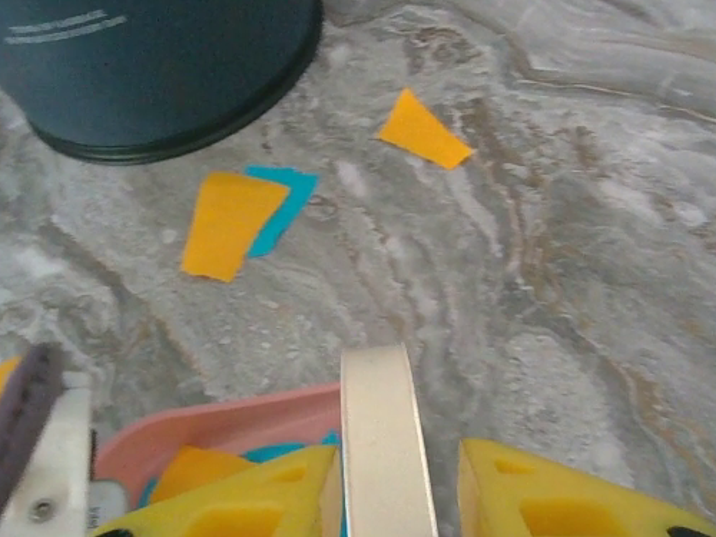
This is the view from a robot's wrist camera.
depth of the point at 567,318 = 268mm
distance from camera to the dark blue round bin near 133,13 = 291mm
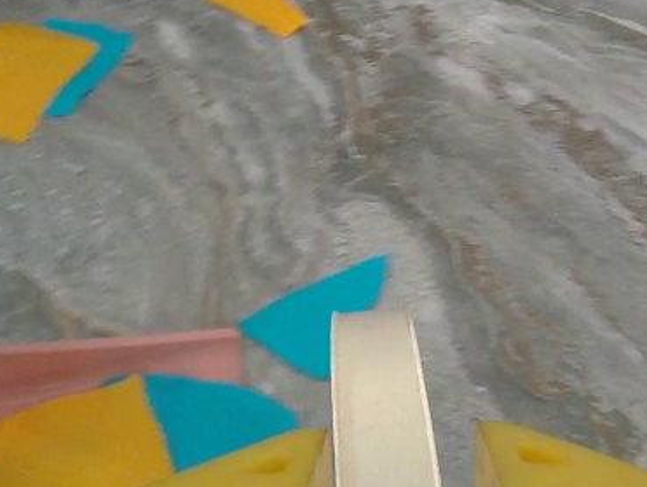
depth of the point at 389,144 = 338mm
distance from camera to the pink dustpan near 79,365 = 282mm
